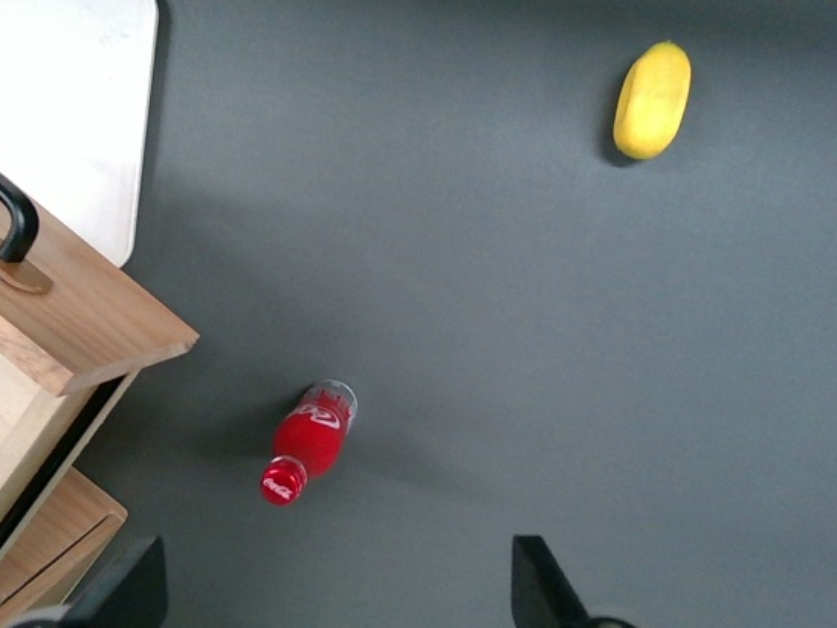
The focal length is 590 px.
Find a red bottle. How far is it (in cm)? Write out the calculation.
Location: (309, 437)
Opposite edges: (278, 428), (337, 458)
Span in pixels = sqrt((337 - 278)^2 + (458 - 428)^2) = 66 px
Actual span ≈ 5.1 cm
Depth = focal length * actual span / span in pixels = 590 * 5.1 / 66 = 45.6 cm
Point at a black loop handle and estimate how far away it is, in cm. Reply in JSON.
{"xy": [23, 219], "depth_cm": 28.9}
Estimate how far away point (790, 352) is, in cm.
52.6
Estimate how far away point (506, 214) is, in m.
0.526
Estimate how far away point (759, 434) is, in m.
0.542
